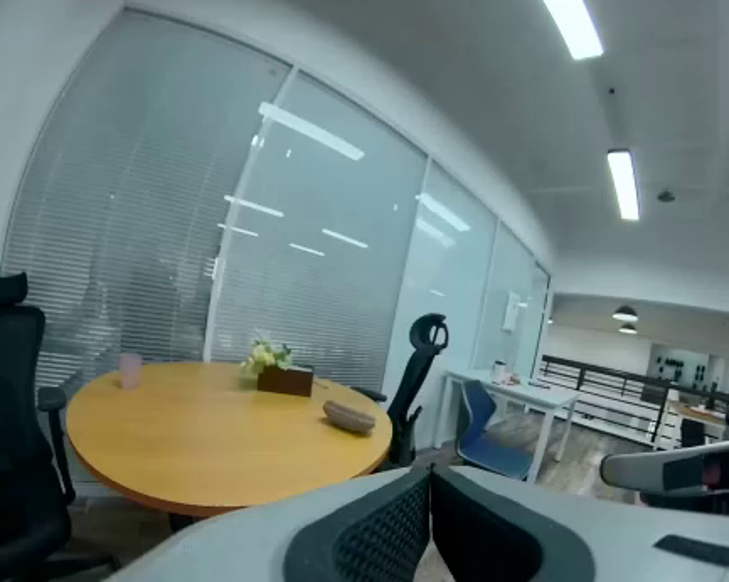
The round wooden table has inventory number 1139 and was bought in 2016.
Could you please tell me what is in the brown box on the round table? Yellow flowers and green leaves
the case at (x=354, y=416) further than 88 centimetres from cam No
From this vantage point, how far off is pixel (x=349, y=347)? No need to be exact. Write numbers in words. One hundred fifty-six centimetres
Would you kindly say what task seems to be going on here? Unclear, perhaps approaching items on a table
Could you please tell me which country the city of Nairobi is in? Nairobi is in Kenya.
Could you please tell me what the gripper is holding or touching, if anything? The gripper does not appear to be holding anything.
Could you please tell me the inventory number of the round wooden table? 1139
